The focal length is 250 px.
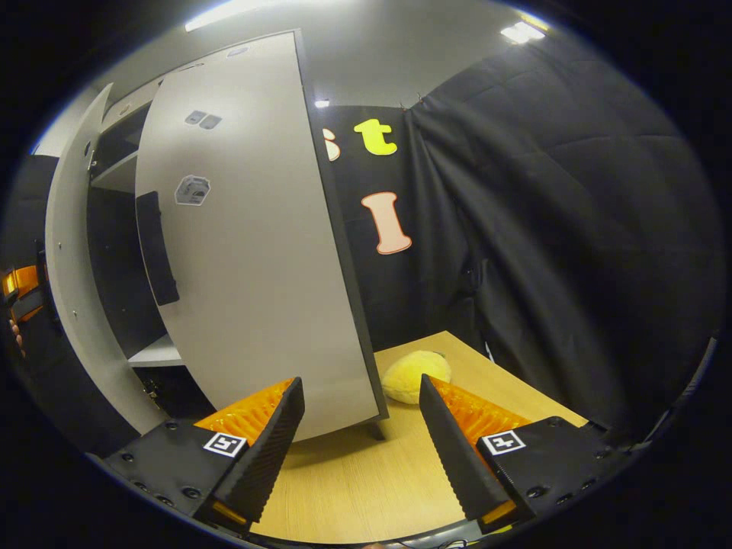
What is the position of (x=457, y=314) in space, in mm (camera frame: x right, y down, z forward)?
(426, 210, 1067)

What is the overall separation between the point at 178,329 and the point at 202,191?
0.679 ft

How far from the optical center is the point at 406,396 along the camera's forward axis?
1.680ft

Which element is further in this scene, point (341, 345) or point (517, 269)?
point (517, 269)

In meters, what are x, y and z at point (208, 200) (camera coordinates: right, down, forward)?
(-0.191, -0.104, 0.239)

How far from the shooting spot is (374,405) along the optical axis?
1.147 ft

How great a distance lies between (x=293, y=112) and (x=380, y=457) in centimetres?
68.4

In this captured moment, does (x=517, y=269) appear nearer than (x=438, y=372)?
No

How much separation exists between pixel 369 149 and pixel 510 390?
1.207 m

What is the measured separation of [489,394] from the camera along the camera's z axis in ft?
1.603

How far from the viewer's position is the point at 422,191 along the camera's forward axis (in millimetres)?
1082

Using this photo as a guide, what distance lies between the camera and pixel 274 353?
0.289 meters

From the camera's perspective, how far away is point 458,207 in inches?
39.92

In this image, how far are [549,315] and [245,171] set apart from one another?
36.54 inches

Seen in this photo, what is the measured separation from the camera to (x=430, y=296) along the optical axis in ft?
3.621

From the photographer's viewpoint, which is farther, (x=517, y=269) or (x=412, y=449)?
(x=517, y=269)

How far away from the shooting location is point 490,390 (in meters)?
0.504
